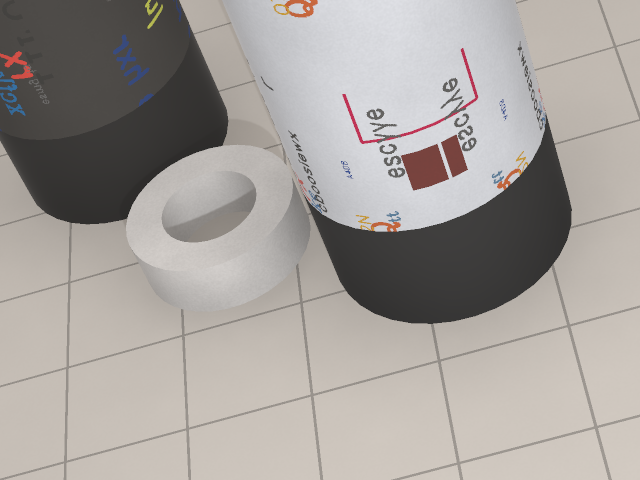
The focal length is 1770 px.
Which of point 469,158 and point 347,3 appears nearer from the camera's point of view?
point 347,3

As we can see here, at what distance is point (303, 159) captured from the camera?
49.6cm

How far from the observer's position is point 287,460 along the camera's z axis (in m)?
0.51

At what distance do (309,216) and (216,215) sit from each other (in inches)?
1.32

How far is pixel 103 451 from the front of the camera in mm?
528

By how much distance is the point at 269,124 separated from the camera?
0.61 m

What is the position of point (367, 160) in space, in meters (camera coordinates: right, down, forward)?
(0.013, -0.022, 0.480)

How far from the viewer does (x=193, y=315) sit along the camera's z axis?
0.56 m

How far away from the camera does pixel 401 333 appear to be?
52.6cm

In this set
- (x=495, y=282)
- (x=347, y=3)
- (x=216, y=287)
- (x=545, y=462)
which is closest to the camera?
(x=347, y=3)

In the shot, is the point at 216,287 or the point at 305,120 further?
the point at 216,287

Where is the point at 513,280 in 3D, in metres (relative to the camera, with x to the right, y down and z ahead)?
(0.057, 0.012, 0.519)

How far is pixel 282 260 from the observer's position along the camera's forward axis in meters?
0.55

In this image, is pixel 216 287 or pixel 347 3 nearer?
pixel 347 3

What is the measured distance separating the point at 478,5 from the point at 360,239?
8.2 centimetres

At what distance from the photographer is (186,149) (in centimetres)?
59.6

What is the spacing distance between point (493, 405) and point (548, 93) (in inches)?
5.14

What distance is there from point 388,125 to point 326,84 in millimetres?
21

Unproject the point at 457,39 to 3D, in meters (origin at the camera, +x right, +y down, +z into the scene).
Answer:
(0.036, -0.052, 0.460)

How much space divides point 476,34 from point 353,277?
0.316ft

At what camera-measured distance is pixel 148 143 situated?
0.58m

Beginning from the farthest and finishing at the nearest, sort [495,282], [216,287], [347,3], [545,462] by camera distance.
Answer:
[216,287] > [495,282] > [545,462] > [347,3]

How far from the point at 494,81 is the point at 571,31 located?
13.3 centimetres
